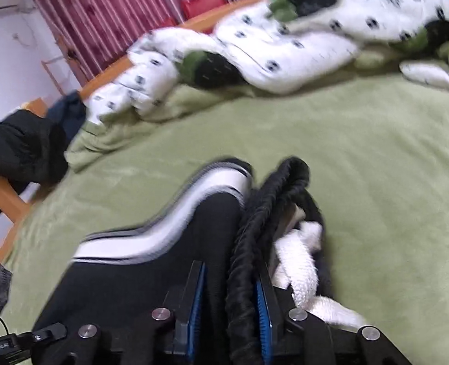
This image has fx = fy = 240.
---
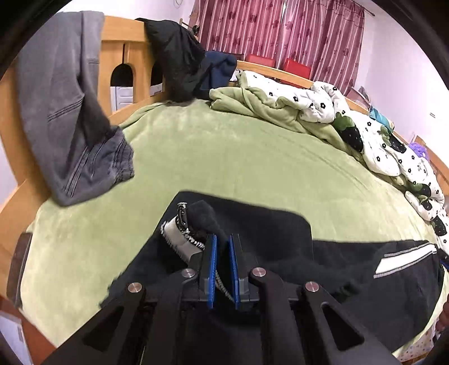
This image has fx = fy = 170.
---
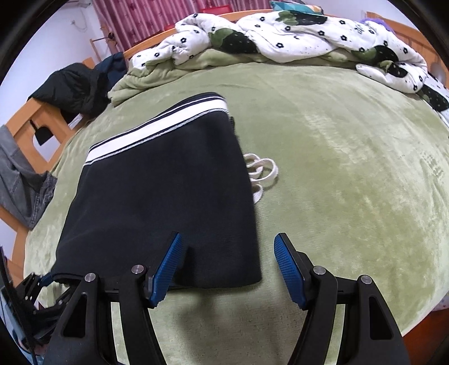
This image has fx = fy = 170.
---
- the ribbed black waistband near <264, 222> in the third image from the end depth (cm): 12.6
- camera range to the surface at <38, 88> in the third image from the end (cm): 155.5
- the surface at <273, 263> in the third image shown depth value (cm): 15.0
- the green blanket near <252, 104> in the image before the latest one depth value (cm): 67.3
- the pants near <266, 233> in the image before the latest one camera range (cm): 22.2
